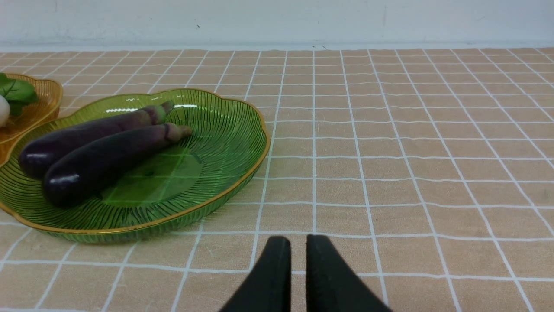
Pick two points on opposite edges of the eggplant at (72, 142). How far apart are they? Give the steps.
True size: about 14.6 cm
Endpoints: (20, 167), (154, 105)
Apparent size = sqrt((154 - 20)^2 + (167 - 105)^2) = 148 px
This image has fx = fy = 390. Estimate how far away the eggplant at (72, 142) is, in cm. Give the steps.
Distance from the camera = focal length * true size / apparent size = 390 * 14.6 / 148 = 38.5 cm
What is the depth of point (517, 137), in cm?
43.8
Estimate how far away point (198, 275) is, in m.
0.287
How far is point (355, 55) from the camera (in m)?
0.672
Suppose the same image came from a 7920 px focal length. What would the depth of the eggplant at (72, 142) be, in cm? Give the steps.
Distance from the camera = focal length * true size / apparent size = 7920 * 14.6 / 148 = 781.3 cm
